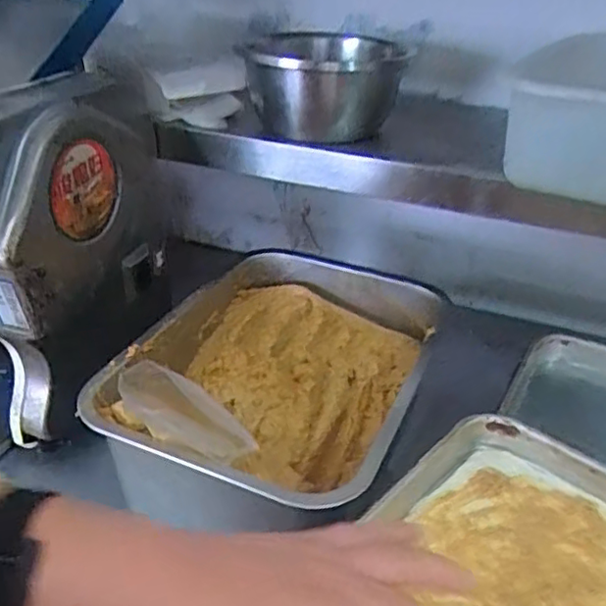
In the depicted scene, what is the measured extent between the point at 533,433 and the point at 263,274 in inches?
14.87

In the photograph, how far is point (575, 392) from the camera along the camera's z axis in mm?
644

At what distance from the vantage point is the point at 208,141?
70.6 cm

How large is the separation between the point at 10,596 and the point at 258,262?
545 millimetres

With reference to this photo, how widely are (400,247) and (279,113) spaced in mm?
396

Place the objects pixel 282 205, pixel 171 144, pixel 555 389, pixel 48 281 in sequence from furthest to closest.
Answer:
1. pixel 282 205
2. pixel 171 144
3. pixel 555 389
4. pixel 48 281

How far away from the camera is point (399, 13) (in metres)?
1.260

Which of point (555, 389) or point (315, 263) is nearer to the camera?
point (555, 389)

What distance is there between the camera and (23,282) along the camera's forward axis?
541 mm

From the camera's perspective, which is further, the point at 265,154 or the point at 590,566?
the point at 265,154

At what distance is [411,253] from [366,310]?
32.3 cm

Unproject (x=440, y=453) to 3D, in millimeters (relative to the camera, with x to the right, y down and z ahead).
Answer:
(109, 119, 500)

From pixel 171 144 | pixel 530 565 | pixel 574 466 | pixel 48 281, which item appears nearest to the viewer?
pixel 530 565

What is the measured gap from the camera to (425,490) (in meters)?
0.486

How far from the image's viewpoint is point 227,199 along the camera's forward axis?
1.041 metres

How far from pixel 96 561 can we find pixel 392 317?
506 mm

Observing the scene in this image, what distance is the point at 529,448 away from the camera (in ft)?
1.694

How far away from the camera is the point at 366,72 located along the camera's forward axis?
0.643 meters

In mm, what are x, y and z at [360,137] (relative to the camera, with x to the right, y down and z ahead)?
(65, -187, 715)

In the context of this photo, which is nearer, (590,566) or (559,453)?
(590,566)

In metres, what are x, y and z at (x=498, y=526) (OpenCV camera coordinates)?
(0.144, 0.164, 0.464)

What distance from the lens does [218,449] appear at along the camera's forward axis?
1.548ft

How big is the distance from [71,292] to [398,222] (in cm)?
54.7
